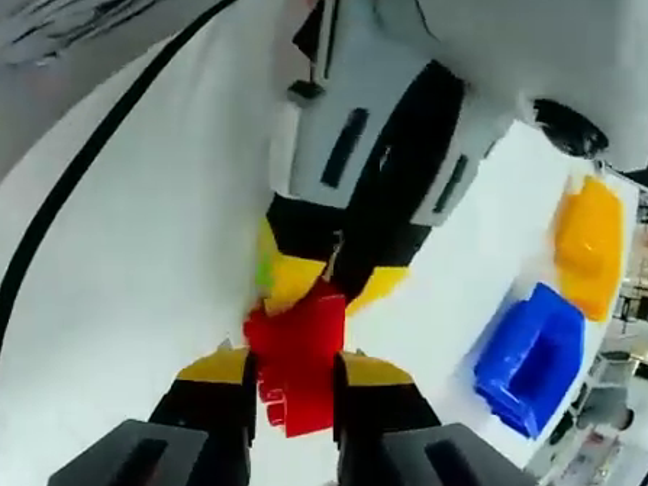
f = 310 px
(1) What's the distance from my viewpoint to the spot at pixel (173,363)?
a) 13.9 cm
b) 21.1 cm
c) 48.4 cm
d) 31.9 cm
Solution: a
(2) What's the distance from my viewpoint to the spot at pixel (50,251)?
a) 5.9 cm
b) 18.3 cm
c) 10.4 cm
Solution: c
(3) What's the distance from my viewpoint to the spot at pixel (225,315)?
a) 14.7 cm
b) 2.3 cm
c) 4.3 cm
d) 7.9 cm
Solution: a
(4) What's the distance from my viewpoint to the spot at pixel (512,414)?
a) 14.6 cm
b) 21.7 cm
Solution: b
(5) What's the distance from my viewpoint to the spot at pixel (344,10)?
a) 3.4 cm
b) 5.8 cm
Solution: b
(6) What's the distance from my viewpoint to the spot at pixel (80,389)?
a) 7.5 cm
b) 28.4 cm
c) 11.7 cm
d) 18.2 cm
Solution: c
